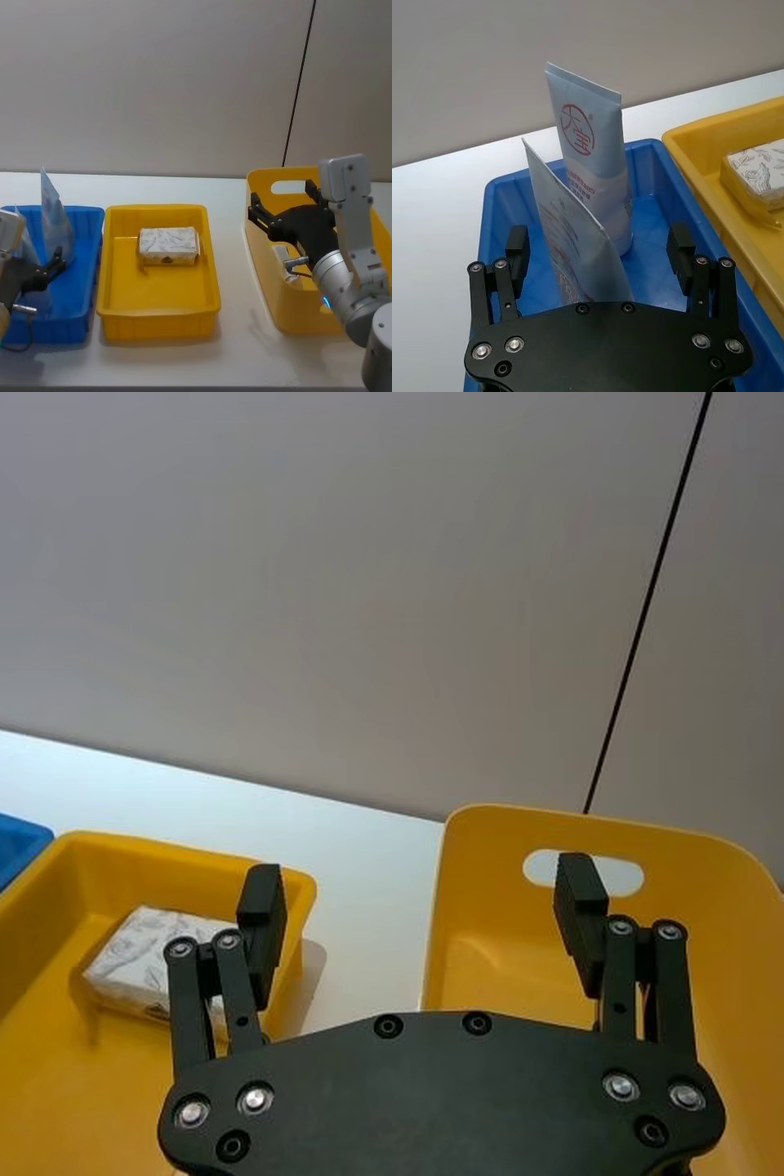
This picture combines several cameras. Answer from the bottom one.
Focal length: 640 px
1. If you stretched a string from the spot at (609, 527) straight to the spot at (368, 825), how long would it be, in centimetres? No need to be exact.
Close to 30 cm.
2. how far is the spot at (711, 563) from the spot at (430, 1058) in real life
Give it in centimetres. No need to be exact.
That's roughly 38 cm.
3. Camera distance of the spot at (711, 563), in centimetres? No need to be exact.
Roughly 39 cm.
